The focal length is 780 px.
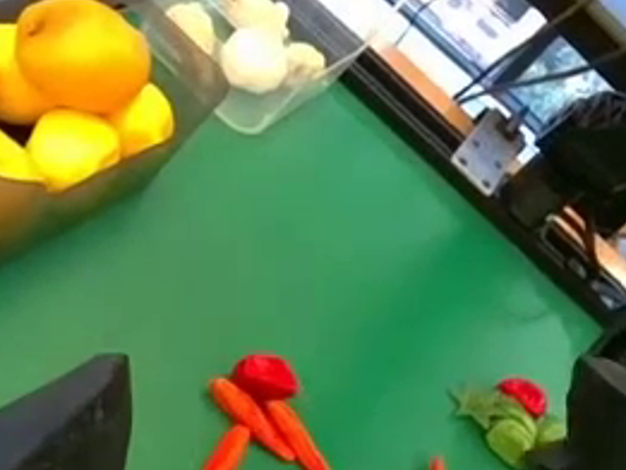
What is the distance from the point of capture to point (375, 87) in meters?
0.740

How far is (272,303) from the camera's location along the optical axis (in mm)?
485

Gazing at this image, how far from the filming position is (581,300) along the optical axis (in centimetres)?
72.7

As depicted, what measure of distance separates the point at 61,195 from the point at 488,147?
518 mm

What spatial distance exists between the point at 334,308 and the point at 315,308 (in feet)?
0.057

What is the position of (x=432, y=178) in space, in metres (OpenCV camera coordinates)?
(0.108, -0.051, 0.717)

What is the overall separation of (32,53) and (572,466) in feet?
1.034

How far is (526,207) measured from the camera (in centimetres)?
72.8

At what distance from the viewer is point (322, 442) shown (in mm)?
436

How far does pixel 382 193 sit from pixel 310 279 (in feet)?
0.507

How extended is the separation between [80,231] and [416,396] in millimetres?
239

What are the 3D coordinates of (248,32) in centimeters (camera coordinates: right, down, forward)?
(-4.6, -14.2, 55.0)

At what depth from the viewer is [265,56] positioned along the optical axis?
0.565 meters

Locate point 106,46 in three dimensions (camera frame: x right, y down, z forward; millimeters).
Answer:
(-107, -97, 400)

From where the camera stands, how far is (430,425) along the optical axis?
0.498 meters

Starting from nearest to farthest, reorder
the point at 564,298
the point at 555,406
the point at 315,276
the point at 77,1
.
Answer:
the point at 77,1
the point at 315,276
the point at 555,406
the point at 564,298

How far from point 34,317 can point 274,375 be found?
12.9 centimetres

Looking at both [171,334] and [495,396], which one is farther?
[495,396]

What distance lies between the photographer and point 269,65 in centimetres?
56.9

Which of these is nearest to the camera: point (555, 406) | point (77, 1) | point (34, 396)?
point (34, 396)

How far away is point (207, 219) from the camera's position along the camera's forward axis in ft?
1.640

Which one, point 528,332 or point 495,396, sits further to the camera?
point 528,332

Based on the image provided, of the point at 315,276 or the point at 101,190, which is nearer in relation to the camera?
the point at 101,190
